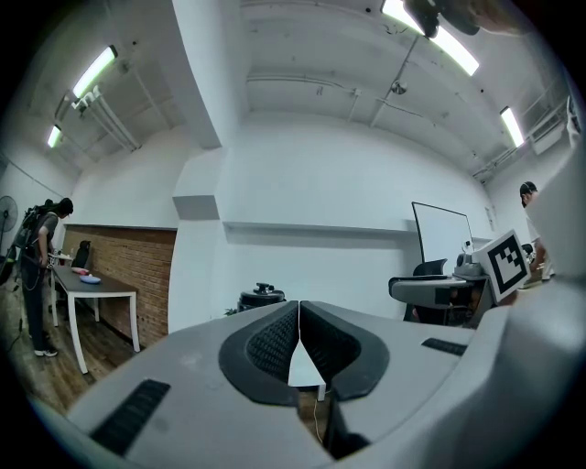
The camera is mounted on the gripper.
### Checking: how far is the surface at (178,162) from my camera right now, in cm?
121.3 centimeters

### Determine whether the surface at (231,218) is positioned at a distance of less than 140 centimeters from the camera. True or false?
true

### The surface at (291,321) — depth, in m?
0.086 meters

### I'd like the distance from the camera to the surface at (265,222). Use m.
1.023 meters

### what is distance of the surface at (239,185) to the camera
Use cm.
110.2 centimeters

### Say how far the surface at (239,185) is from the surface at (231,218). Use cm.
30.7 centimeters

